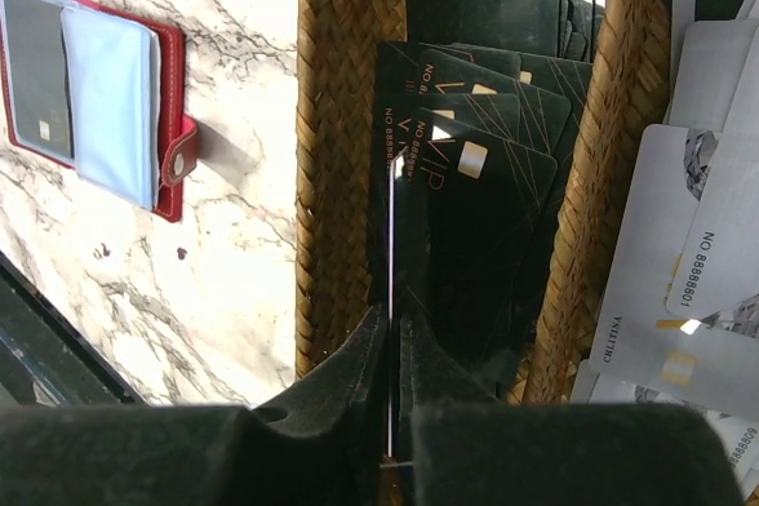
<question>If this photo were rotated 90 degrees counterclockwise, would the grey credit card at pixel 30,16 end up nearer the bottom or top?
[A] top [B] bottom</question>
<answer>[B] bottom</answer>
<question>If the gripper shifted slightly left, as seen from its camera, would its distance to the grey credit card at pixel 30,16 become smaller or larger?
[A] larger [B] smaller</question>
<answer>[B] smaller</answer>
